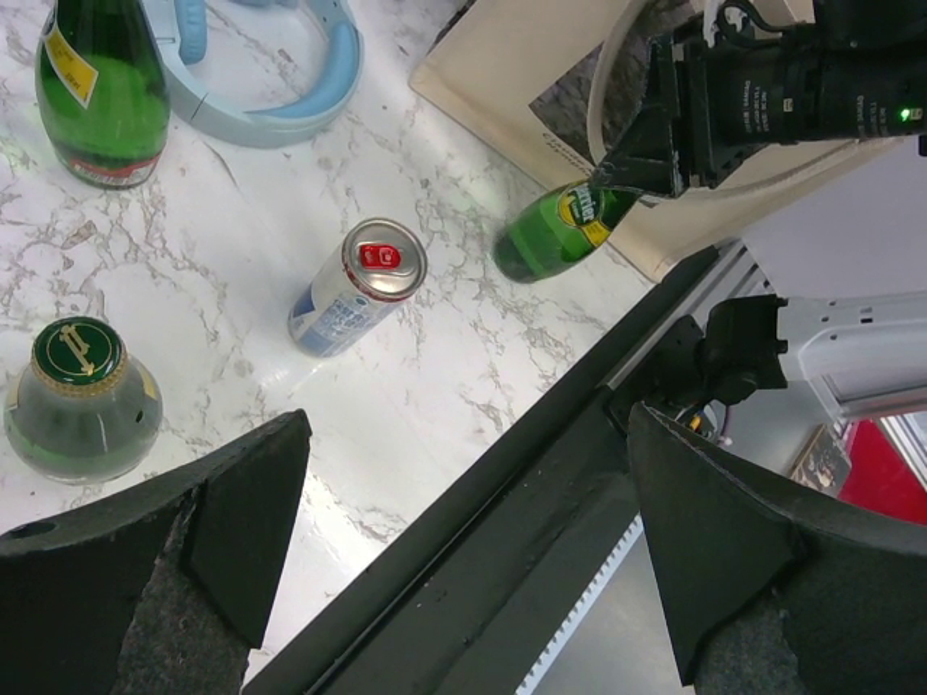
1. The can located at (378, 268): how wide? Round it.
approx. 5 centimeters
2. What's the depth to the can located at (378, 268)? Round it.
approx. 33 centimeters
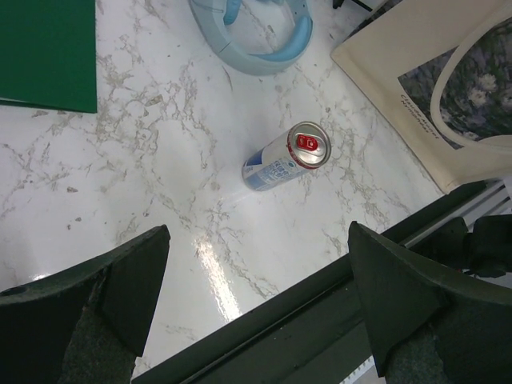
3. What's the depth to the can located at (301, 150)? Round it.
approx. 32 centimeters
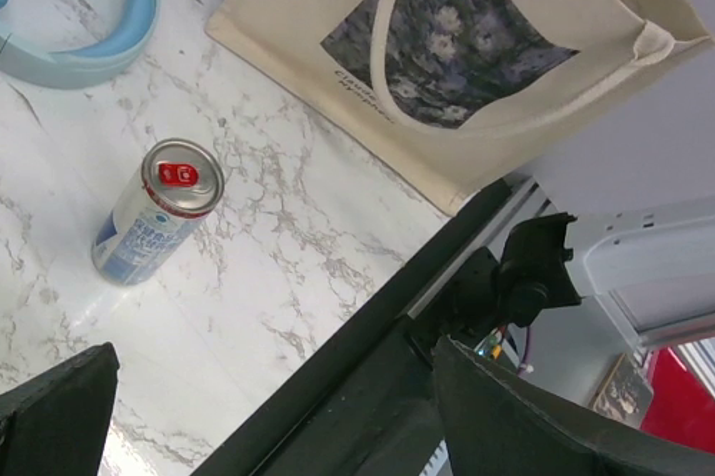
4. What's the depth to the bag located at (459, 53)? Round it.
approx. 47 centimeters
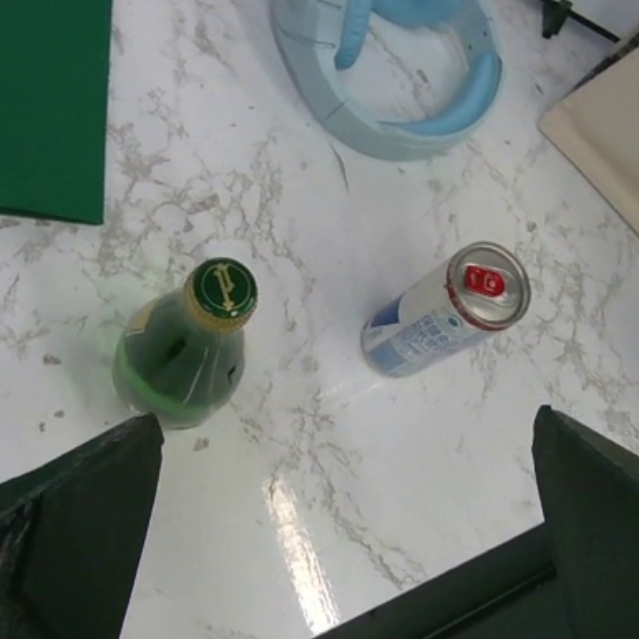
5. What's the depth to the can located at (472, 296)? Round it.
approx. 36 centimeters
